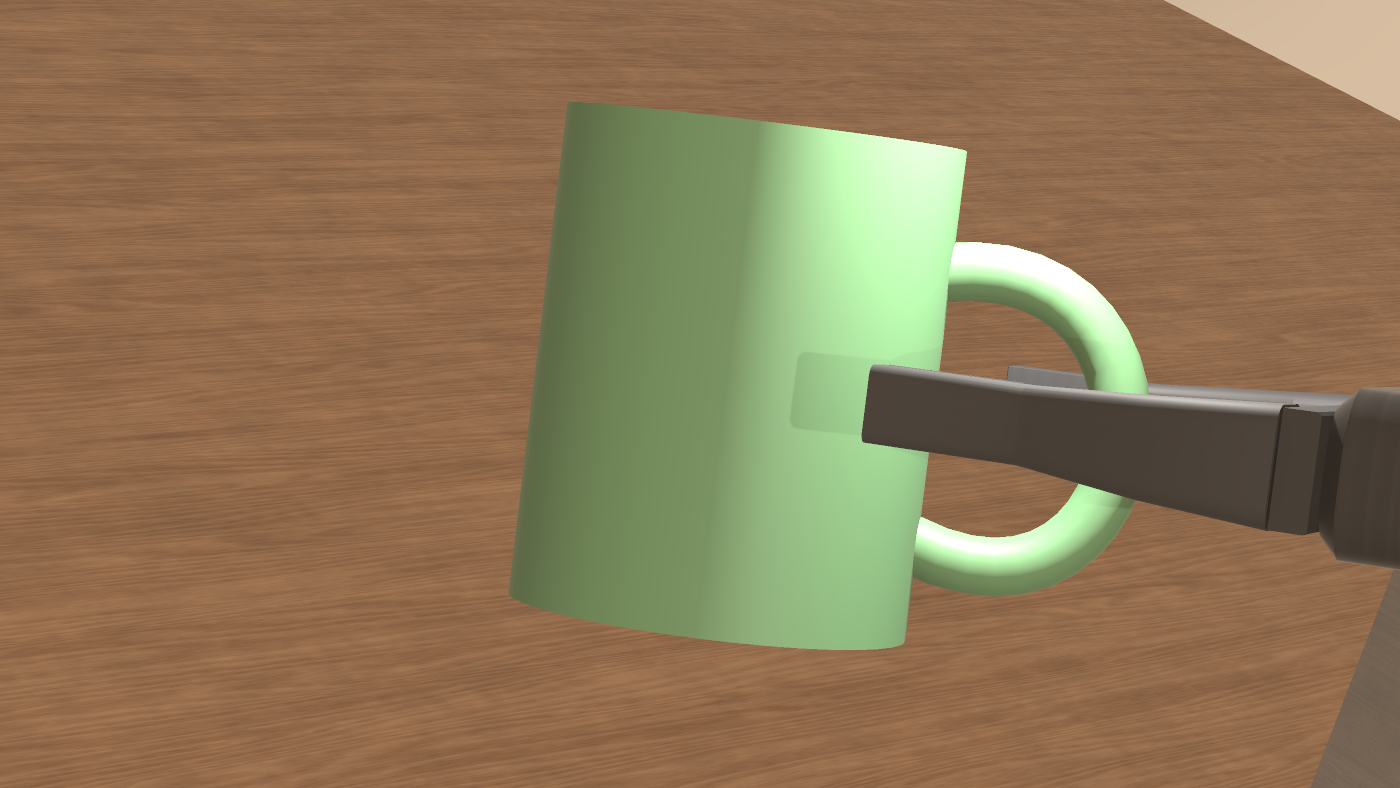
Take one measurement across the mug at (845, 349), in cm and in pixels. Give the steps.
Physical size ≈ 8.3 cm
Edges: (809, 648), (871, 135)
Size in the image = sqrt((871 - 809)^2 + (648 - 135)^2) = 517 px
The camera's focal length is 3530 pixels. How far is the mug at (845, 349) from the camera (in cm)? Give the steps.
Distance from the camera = focal length * physical size / size in the image = 3530 * 8.3 / 517 = 56.7 cm
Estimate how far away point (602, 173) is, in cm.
57.4
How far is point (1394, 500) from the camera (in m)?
0.498
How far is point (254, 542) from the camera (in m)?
2.899
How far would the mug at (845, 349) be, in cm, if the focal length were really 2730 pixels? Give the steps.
Distance from the camera = focal length * physical size / size in the image = 2730 * 8.3 / 517 = 43.8 cm
